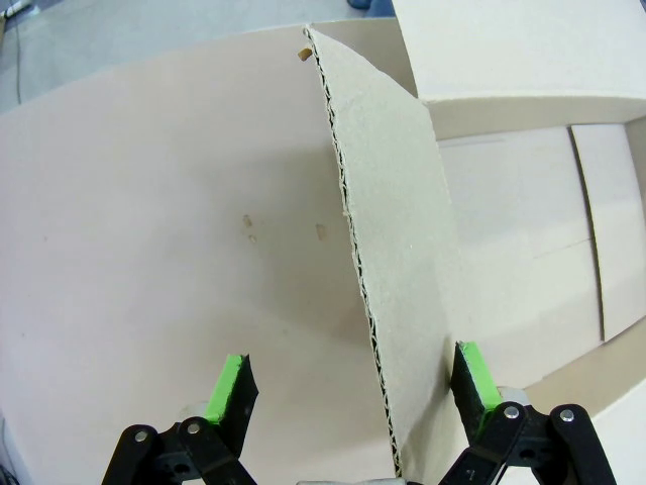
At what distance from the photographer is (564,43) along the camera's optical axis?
8.08 inches

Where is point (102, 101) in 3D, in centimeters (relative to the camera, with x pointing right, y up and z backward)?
(-19.6, 13.0, -26.7)

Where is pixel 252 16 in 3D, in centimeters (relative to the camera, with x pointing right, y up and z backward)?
(-26.0, 85.4, -115.3)

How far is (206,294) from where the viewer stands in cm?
27.6

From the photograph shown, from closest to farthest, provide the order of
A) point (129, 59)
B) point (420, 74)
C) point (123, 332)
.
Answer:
1. point (420, 74)
2. point (123, 332)
3. point (129, 59)

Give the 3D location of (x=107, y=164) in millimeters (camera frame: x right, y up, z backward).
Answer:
(-182, 71, -267)

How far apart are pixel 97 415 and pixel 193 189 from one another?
221 millimetres

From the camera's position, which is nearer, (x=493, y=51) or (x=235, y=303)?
(x=493, y=51)

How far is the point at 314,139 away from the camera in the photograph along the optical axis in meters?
0.288

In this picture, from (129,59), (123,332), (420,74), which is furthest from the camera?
(129,59)

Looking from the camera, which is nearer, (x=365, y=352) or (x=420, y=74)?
(x=420, y=74)

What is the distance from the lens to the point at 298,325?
283 millimetres

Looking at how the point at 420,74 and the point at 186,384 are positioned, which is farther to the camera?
the point at 186,384

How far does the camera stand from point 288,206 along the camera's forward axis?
28.4 centimetres

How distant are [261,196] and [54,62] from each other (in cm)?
148.9

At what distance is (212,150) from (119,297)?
143 millimetres

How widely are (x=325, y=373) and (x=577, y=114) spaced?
1.079ft

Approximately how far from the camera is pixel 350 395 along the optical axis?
0.287 meters

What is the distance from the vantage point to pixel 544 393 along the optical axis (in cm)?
27.9

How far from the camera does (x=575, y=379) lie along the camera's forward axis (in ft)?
0.922

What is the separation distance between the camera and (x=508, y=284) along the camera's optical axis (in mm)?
303

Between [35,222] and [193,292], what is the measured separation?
6.59 inches

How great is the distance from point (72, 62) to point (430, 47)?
1.507 metres
